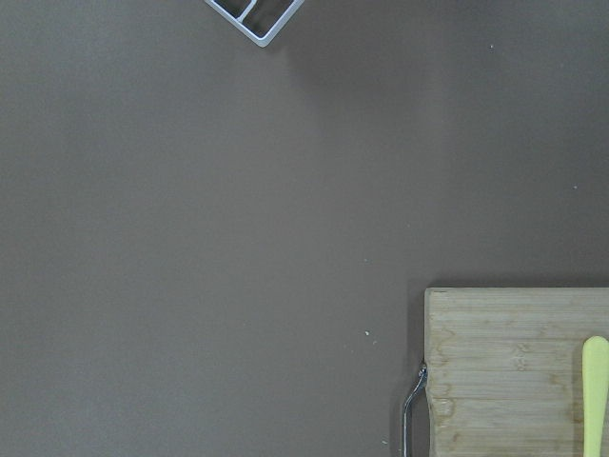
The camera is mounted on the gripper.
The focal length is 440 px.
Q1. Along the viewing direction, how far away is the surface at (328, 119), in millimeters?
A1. 366 mm

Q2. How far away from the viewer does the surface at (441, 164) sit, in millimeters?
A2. 364 mm

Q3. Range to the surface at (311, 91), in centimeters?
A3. 36.6 cm

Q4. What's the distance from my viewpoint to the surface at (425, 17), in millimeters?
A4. 365 mm

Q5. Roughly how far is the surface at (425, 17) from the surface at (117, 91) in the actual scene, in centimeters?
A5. 26.3 cm

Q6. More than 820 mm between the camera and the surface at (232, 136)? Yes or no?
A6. no

